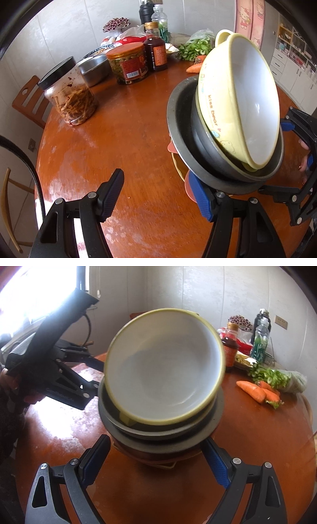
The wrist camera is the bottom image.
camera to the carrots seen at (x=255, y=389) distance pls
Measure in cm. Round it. 22 cm.
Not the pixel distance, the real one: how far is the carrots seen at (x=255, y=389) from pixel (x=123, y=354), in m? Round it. 0.30 m.
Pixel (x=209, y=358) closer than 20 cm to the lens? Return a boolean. True
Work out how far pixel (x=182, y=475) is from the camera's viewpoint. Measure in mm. 129 mm.
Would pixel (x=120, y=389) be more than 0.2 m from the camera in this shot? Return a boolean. False
